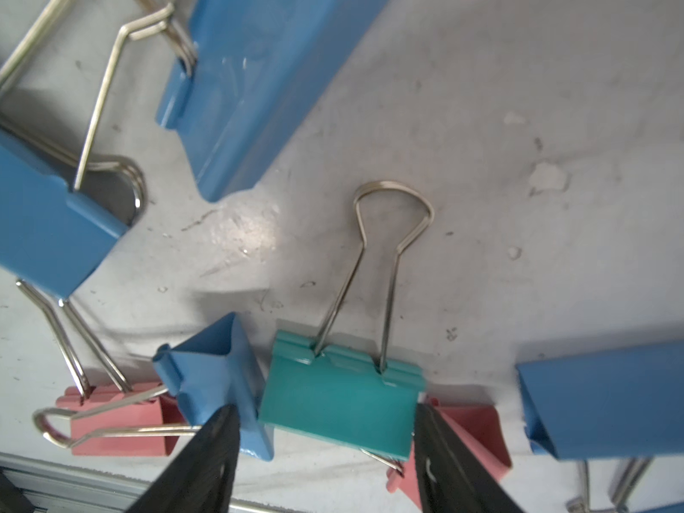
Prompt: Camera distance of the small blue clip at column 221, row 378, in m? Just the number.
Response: 0.081

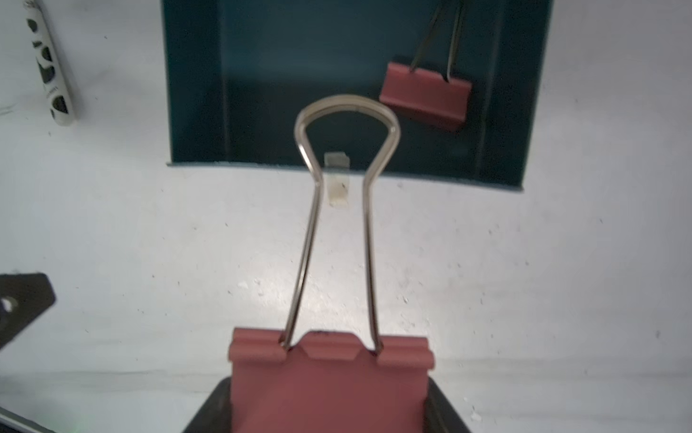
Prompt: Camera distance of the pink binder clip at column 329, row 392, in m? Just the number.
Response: 0.084

